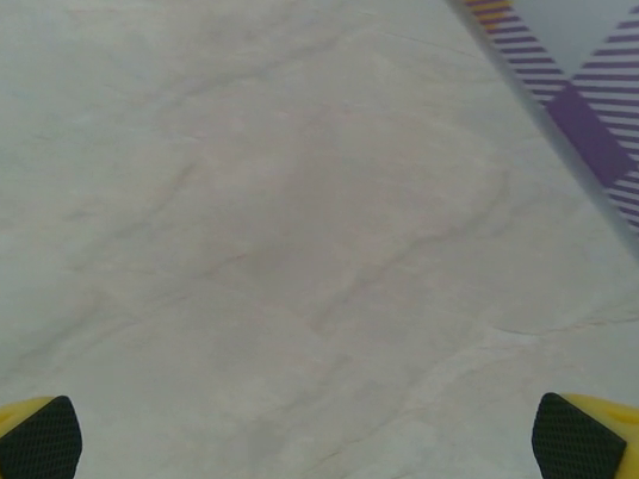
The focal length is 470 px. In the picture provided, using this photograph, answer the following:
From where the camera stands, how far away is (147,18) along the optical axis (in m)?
0.34

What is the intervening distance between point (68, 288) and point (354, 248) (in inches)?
6.46

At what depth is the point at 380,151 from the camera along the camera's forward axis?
0.32 meters

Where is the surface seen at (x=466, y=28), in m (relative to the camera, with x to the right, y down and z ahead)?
(0.116, -0.168, 0.376)

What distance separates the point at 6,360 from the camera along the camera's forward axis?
0.758 ft

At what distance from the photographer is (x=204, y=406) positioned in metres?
0.24

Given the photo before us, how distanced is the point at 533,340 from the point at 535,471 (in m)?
0.07

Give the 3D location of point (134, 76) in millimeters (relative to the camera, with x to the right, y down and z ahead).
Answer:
(-126, -111, 313)

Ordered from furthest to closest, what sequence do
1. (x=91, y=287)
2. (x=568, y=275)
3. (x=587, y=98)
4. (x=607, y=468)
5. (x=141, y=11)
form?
(x=587, y=98), (x=141, y=11), (x=568, y=275), (x=91, y=287), (x=607, y=468)

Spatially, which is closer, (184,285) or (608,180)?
(184,285)

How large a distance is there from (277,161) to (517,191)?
0.530ft

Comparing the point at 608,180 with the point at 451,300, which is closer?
the point at 451,300

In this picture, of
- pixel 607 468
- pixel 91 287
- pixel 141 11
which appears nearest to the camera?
pixel 607 468

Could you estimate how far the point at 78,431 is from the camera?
0.09 meters

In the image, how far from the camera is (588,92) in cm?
36.9

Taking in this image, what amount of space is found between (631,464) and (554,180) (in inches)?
11.47

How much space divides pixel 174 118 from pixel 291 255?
122 millimetres

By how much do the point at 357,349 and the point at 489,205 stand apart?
13.3 centimetres

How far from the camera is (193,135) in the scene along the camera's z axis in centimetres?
30.1

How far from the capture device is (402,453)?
24.1 cm

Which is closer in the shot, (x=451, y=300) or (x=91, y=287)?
(x=91, y=287)

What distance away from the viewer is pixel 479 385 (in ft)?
0.86

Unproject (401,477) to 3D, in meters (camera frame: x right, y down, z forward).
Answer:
(0.041, 0.120, 0.237)
